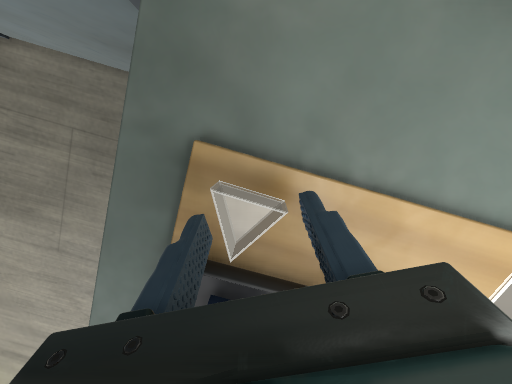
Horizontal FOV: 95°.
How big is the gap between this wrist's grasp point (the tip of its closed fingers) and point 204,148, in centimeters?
6.6

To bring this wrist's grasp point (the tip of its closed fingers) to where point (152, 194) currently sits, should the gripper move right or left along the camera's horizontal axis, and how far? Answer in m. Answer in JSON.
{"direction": "left", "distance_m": 0.084}

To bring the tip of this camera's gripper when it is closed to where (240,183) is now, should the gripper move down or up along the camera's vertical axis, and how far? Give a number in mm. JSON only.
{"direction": "up", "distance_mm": 22}

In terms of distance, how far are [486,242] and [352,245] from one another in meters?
0.172

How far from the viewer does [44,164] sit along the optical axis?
3.477 feet

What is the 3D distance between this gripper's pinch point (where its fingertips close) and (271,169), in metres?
0.045

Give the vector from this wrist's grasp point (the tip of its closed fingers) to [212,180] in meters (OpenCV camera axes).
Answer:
(-0.032, -0.025, 0.031)

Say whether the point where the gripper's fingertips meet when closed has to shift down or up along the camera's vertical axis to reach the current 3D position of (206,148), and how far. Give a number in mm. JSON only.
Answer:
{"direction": "up", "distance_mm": 48}

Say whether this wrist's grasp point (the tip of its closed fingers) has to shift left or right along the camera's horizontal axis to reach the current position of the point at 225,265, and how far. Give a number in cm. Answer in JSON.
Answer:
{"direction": "left", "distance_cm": 2.3}

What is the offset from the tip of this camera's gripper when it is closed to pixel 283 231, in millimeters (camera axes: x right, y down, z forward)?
(23, 16, 37)

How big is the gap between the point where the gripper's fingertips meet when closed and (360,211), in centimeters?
8.8

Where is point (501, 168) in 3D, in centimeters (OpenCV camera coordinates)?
(18.8, -1.8, 18.2)

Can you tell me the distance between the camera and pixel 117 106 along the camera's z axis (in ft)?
3.275

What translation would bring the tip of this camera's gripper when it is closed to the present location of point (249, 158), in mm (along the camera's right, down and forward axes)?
(-4, -41, 26)

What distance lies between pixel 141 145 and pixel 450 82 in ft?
0.773

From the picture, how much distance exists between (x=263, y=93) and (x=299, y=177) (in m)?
0.068

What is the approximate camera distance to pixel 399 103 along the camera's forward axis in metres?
0.175

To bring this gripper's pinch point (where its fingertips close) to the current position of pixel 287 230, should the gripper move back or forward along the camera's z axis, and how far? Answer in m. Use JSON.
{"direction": "forward", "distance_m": 0.037}

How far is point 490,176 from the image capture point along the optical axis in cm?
18.3

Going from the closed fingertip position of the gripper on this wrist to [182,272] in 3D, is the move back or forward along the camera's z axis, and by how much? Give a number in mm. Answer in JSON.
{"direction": "back", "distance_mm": 48}
